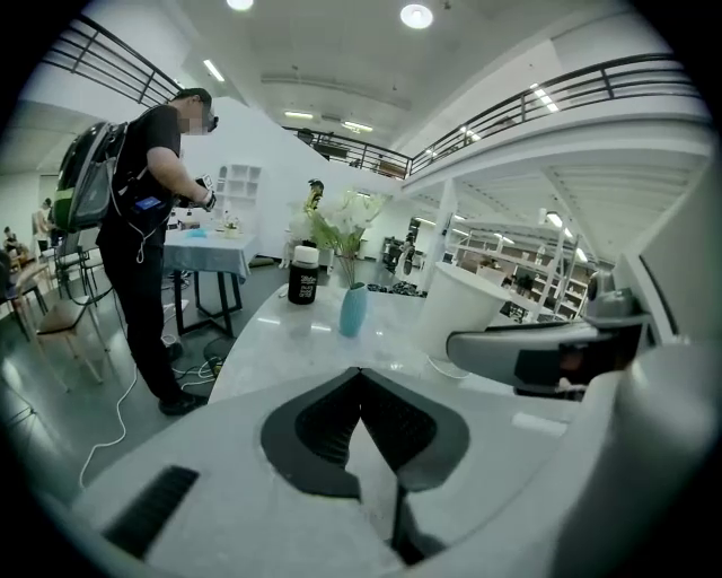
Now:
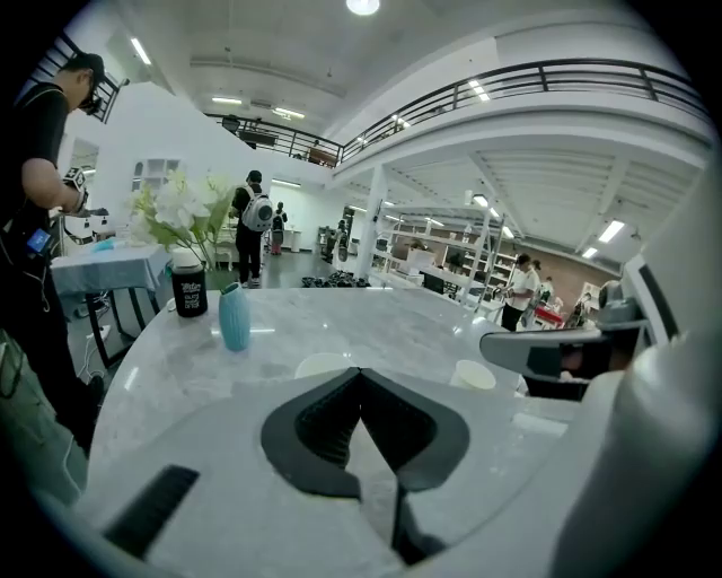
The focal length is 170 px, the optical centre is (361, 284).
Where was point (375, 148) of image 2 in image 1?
[445, 161]
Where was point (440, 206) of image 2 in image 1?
[512, 222]
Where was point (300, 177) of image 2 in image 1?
[370, 188]
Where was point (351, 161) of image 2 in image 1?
[420, 174]
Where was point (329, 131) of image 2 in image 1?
[398, 144]
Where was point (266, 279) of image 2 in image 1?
[336, 281]
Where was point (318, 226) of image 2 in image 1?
[384, 236]
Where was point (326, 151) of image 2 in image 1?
[395, 164]
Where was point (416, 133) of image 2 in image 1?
[487, 147]
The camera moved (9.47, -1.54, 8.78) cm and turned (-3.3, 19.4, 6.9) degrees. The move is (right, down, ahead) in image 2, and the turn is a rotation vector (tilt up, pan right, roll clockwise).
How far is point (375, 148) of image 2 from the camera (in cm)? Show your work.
Match in image 1: (445, 161)
Lens distortion: too large to triangulate
Estimated depth: about 277.7 cm
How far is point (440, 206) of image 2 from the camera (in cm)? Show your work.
Match in image 1: (512, 222)
Lens distortion: too large to triangulate
Estimated depth: about 197.6 cm
